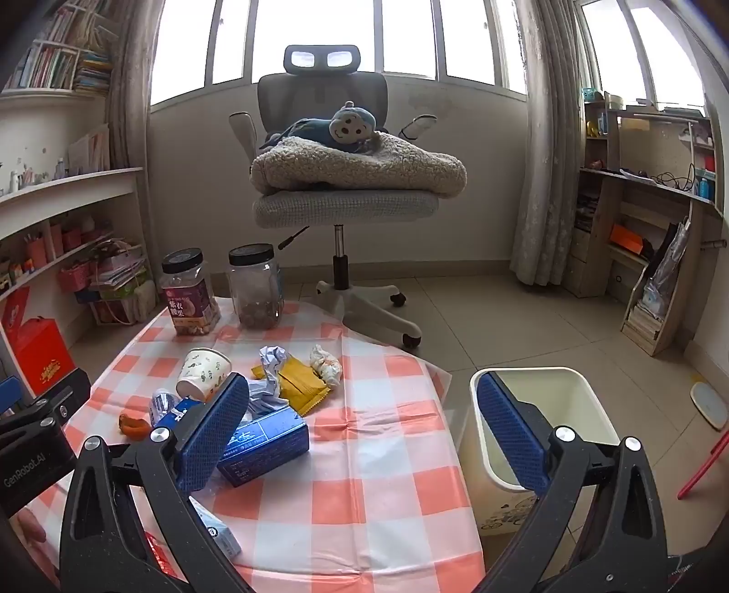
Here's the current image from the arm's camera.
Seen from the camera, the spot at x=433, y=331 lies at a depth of one thousand sixteen millimetres.
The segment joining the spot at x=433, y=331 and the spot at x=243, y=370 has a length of seven hundred forty-three millimetres.
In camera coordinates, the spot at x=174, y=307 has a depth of four hundred eighty-five millimetres.
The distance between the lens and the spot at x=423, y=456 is two hundred eighty-eight millimetres.
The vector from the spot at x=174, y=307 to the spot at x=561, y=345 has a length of one thousand two hundred thirty-eight millimetres.
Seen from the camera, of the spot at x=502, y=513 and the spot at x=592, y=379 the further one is the spot at x=592, y=379.
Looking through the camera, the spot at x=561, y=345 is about eight hundred eighty-nine millimetres away.
